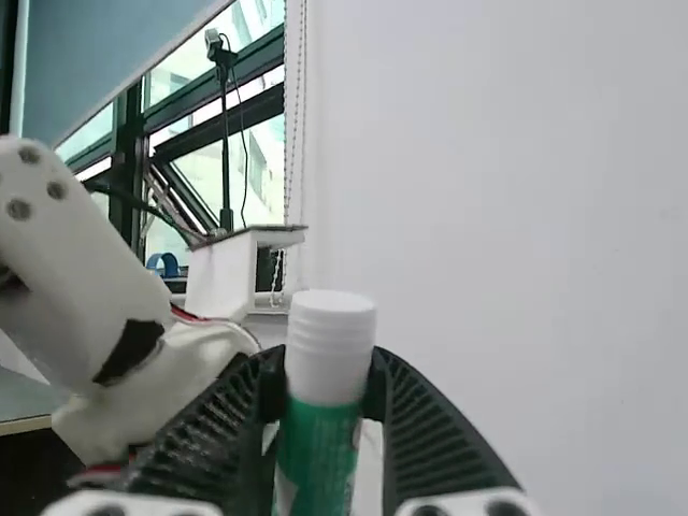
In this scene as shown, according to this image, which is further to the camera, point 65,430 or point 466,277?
point 466,277

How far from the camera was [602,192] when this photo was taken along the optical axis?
1.340 feet

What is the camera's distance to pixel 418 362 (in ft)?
1.686

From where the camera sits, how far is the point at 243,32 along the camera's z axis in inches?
39.59

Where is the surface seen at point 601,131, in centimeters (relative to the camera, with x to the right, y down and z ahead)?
(21.0, -10.8, 41.4)

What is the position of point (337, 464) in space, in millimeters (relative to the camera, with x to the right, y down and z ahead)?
(-4, 50, 118)

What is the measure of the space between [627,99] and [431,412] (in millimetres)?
404

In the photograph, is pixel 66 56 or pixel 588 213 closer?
pixel 588 213

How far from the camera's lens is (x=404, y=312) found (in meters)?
0.532

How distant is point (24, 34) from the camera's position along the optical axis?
2.039 meters

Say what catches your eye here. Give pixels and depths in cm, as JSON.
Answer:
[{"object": "white-capped green glue stick", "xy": [331, 323], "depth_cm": 10.9}]

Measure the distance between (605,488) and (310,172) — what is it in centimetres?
48.5

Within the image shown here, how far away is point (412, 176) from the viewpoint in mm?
544

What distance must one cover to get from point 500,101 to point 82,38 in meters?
1.484

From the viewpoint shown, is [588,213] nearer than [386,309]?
Yes

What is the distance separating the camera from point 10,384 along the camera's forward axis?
124.9cm

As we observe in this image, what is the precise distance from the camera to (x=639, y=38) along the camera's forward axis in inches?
15.76

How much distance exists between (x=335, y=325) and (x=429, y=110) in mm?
474
